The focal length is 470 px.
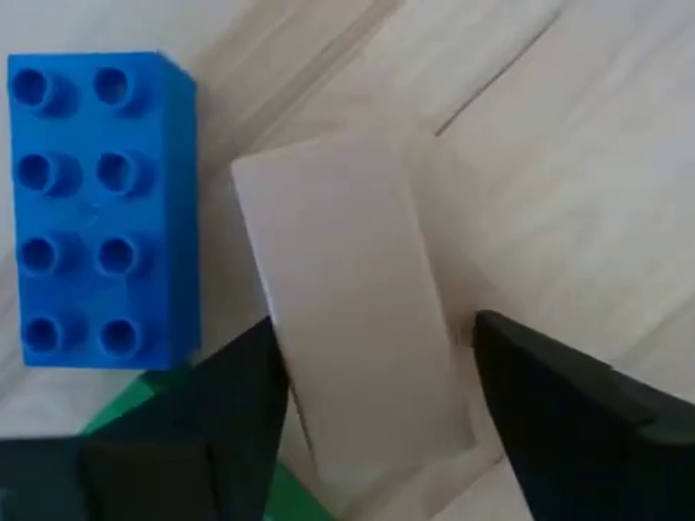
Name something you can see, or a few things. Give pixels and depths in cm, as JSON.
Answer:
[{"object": "pale tan block", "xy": [356, 290], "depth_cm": 8.5}, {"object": "blue studded block", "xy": [103, 210], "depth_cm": 8.8}]

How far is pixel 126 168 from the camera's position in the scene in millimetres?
88

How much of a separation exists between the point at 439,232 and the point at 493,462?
5.4 centimetres

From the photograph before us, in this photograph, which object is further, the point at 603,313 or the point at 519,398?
the point at 603,313

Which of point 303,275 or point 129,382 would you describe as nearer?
point 303,275

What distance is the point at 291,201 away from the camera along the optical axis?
8.4 centimetres

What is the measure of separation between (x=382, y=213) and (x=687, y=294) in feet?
0.248

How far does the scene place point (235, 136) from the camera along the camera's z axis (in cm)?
10.7

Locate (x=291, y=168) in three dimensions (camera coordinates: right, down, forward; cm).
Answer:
(-1.0, -1.7, 8.4)

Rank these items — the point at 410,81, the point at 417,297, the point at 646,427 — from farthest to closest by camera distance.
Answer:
the point at 410,81
the point at 417,297
the point at 646,427

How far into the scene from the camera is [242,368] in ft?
0.256

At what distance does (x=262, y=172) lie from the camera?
8.5 cm

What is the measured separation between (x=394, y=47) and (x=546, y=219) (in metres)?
0.052

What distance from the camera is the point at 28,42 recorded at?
10.8cm

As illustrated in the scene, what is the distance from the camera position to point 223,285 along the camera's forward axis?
0.108m

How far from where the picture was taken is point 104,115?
87 mm

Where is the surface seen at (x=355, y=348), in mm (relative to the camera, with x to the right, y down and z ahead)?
(1, 16, 86)

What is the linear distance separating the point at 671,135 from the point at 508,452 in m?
0.078
